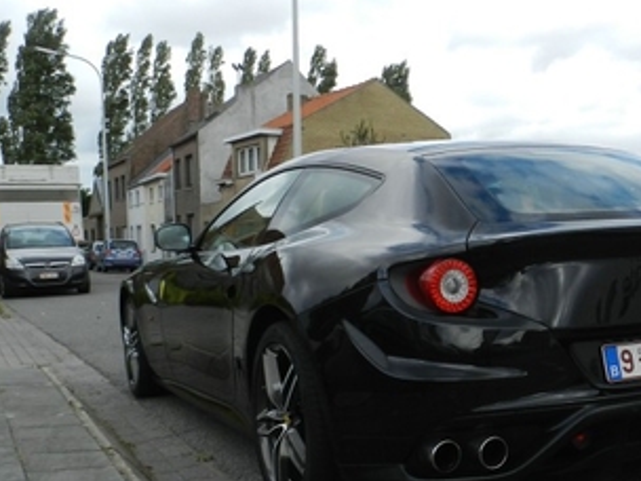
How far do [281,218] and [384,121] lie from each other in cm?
4739

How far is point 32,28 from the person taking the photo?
80411 mm

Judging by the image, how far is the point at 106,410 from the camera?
6.99 meters

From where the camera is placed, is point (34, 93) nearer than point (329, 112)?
No

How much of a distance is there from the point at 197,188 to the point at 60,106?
22.8 m

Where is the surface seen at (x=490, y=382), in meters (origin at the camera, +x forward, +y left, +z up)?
(3.38, -0.57, -0.48)

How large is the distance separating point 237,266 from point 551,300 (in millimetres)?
1878

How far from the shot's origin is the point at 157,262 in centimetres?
666

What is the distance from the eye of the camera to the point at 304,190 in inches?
192

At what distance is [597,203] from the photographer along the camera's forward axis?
3.95 meters

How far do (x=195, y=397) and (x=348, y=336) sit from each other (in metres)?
2.23

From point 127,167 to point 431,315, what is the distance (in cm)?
7861

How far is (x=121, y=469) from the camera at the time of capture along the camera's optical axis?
4864 millimetres

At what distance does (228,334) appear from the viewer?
491 centimetres

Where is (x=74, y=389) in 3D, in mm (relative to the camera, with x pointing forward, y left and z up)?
(7953, 1834, -1128)

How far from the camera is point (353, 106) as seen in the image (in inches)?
1999

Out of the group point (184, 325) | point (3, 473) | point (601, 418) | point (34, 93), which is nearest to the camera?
point (601, 418)

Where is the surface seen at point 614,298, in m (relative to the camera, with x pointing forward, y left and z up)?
(3.50, -1.03, -0.20)

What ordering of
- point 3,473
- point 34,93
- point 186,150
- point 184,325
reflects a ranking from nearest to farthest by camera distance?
point 3,473
point 184,325
point 186,150
point 34,93

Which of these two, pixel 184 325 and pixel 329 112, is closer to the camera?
pixel 184 325

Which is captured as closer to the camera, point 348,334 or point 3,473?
point 348,334

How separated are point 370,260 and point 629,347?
3.23ft

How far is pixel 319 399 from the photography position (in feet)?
12.6
